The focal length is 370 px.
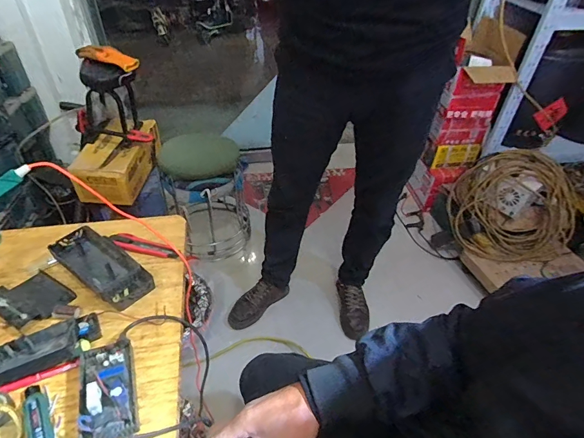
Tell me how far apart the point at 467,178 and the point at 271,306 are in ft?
3.108

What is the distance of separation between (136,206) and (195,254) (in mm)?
324

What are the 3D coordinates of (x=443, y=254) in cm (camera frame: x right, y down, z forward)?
(61.3, 14.6, 150.8)

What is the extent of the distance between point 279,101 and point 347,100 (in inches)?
6.03

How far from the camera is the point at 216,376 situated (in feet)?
3.671

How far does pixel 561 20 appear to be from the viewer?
4.122 ft

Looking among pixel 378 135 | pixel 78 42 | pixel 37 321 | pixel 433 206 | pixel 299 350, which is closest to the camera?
pixel 37 321

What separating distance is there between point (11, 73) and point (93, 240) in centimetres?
107.2

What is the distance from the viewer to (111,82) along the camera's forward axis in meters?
1.316

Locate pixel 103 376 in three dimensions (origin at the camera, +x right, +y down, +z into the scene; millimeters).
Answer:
(-256, 213, 483)

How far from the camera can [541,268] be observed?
1353 millimetres

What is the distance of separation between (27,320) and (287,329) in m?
0.850

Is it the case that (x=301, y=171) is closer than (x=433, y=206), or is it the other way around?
(x=301, y=171)

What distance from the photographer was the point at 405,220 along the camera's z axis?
164.8 cm

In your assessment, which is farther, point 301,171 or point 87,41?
point 87,41

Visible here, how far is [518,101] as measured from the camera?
4.647 ft

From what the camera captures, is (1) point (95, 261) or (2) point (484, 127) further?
(2) point (484, 127)

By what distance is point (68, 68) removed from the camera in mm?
1435

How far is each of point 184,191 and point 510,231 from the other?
1.217m

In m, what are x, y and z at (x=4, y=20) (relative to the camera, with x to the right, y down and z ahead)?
(-1.034, -0.711, 1.302)

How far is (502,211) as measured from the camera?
4.654ft

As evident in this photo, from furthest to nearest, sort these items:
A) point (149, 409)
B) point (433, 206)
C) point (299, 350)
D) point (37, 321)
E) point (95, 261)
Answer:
point (433, 206) > point (299, 350) > point (95, 261) > point (37, 321) > point (149, 409)

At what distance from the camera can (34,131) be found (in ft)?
4.767
